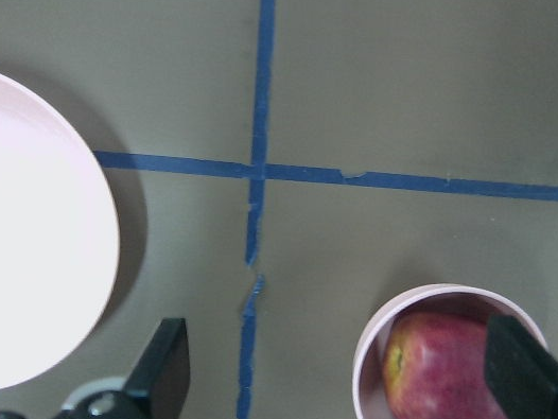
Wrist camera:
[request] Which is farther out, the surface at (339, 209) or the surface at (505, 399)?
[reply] surface at (339, 209)
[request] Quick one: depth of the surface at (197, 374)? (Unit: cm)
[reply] 34.0
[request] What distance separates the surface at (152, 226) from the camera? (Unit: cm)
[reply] 32.5
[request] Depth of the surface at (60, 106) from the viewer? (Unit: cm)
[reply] 31.5
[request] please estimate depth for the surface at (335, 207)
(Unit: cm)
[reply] 32.7
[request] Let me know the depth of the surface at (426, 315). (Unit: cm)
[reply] 30.3
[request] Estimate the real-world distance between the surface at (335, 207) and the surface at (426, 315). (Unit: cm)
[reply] 8.9
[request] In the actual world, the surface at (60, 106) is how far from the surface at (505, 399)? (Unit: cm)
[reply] 29.3
